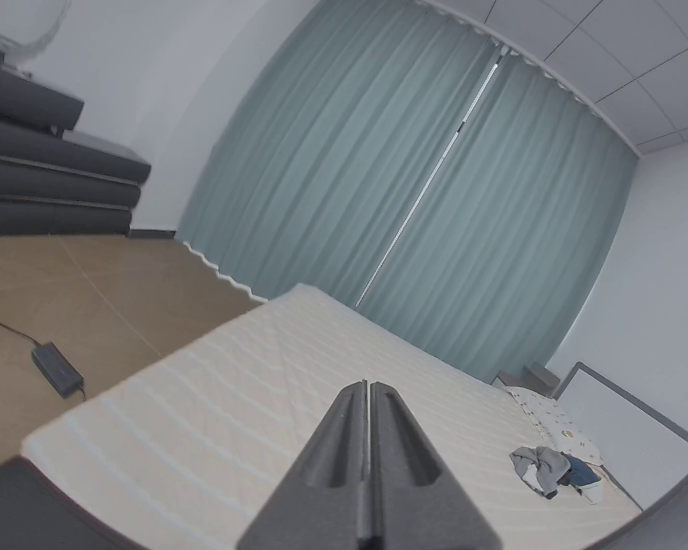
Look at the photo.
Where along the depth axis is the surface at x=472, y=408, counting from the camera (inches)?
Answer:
40.4 in
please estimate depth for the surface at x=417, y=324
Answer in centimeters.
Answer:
179.4 cm
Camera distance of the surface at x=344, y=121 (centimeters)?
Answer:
166.0 cm
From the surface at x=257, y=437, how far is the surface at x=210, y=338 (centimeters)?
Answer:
29.8 cm
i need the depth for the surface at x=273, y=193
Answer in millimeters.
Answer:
1800 mm
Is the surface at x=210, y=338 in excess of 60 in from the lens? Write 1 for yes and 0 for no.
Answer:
0
